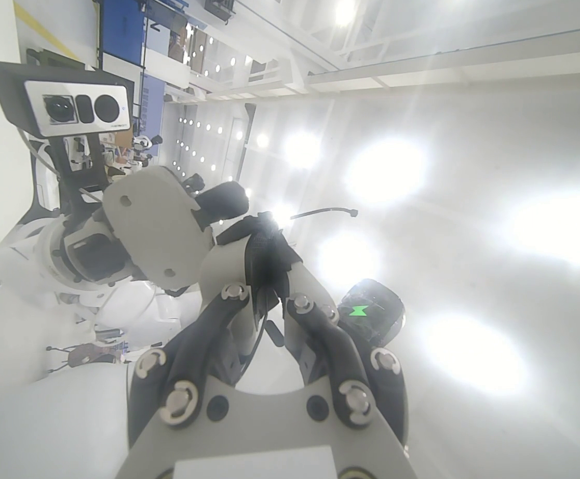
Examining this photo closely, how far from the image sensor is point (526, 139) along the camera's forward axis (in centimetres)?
281.6

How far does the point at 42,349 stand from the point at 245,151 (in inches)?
220.73

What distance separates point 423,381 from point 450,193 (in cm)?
274.4

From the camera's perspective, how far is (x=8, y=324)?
1816mm

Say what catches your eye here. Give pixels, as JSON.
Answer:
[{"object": "black zip tie", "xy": [325, 211]}]

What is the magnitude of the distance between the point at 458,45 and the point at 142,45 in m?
5.501

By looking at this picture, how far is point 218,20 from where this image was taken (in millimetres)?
4203

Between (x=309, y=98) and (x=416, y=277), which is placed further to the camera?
(x=309, y=98)

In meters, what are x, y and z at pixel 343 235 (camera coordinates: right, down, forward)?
(0.988, -0.068, 4.482)

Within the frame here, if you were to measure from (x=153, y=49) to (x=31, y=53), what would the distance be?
12.985ft

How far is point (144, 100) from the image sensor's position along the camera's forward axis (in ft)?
17.087

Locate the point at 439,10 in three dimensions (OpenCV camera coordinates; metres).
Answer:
(2.028, -3.144, 3.397)

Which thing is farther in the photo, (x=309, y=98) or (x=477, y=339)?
(x=309, y=98)

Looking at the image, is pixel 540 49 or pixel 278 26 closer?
pixel 540 49

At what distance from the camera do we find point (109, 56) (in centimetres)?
430.3

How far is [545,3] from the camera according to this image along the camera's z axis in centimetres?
271.2

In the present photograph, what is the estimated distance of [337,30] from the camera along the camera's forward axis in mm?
4403

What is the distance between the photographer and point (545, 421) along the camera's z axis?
9.376 ft
